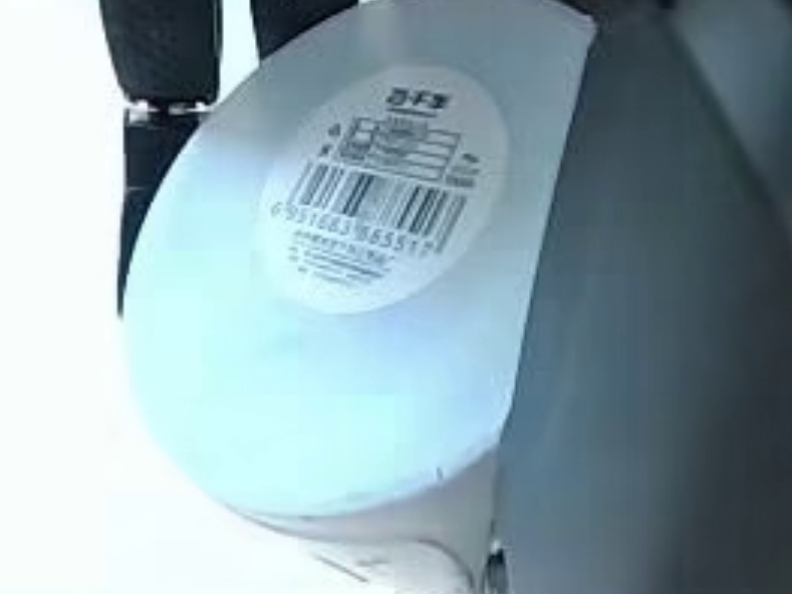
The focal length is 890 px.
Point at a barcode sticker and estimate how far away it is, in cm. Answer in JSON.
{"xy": [380, 191], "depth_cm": 10.4}
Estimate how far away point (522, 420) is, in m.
0.07
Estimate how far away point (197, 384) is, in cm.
10.5
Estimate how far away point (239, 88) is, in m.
0.12
